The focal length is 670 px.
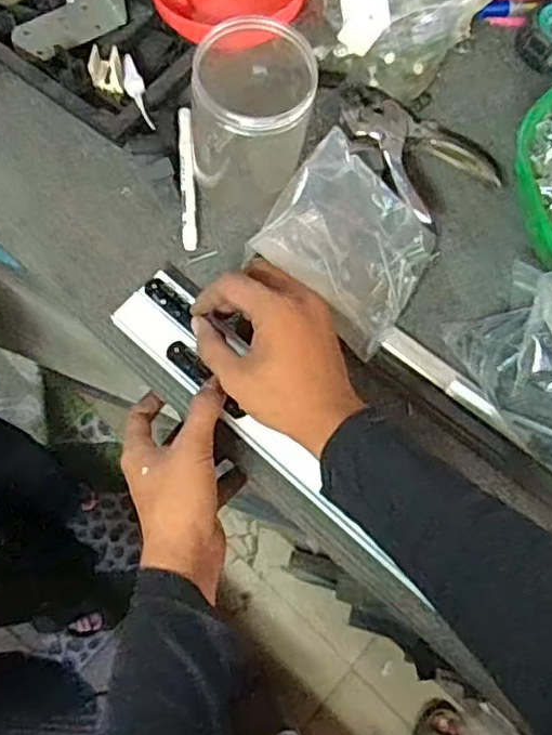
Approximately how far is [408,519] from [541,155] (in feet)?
1.076

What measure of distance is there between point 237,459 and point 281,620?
112.7 centimetres

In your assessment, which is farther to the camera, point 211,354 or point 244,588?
point 244,588

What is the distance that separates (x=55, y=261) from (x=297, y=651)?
122.5cm

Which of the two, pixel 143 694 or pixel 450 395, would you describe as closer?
pixel 143 694

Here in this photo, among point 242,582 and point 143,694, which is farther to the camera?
point 242,582

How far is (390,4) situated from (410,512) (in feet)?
1.414

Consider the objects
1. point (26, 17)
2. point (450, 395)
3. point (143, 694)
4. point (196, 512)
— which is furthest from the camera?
point (26, 17)

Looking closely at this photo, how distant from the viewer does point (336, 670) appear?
152.6 centimetres

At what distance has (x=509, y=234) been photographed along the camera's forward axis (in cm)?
60.6

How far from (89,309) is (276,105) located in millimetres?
231

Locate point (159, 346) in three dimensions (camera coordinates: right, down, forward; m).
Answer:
(-0.095, -0.017, 0.541)

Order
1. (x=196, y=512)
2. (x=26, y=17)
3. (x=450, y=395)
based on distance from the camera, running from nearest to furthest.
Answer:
1. (x=196, y=512)
2. (x=450, y=395)
3. (x=26, y=17)

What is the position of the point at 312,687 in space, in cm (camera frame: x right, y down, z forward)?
(7.8, 69.4, 150.1)

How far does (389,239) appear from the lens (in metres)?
0.565

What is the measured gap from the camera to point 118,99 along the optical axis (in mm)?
610

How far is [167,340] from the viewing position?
1.780ft

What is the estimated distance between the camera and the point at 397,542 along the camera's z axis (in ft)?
1.470

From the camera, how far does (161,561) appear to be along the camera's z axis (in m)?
0.441

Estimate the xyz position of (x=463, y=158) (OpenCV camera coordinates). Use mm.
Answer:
(175, -195, 619)

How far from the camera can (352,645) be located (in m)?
1.542

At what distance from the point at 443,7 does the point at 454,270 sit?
0.769 ft

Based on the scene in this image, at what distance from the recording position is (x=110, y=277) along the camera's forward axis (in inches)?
22.69
